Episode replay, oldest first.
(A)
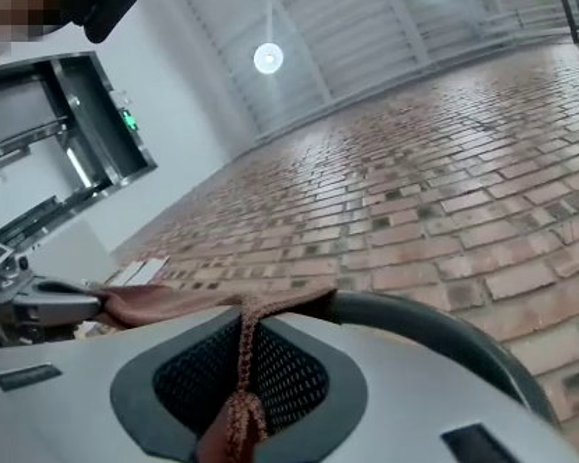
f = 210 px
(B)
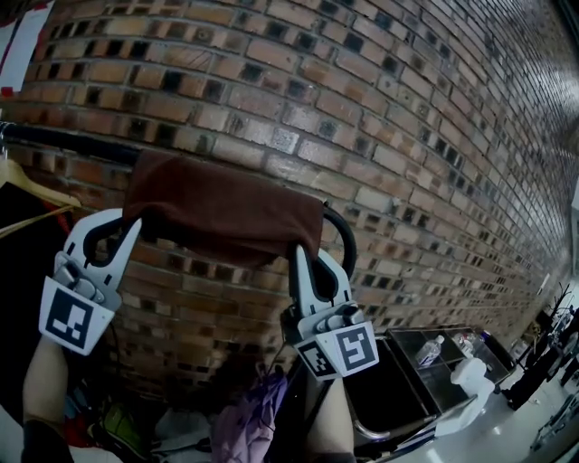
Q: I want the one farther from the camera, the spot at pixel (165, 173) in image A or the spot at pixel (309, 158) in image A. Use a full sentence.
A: That would be the spot at pixel (165, 173) in image A.
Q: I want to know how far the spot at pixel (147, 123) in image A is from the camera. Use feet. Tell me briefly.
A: It's roughly 7.4 feet from the lens.
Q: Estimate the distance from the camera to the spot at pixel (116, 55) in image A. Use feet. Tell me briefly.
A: Depth: 5.7 feet.
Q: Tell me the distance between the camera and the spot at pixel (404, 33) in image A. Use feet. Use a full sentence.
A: The camera is 8.7 feet from the spot at pixel (404, 33) in image A.
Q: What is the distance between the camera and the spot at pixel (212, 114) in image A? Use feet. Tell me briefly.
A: The depth is 11.3 feet.
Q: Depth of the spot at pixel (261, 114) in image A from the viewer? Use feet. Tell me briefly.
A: Roughly 13.4 feet from the viewpoint.
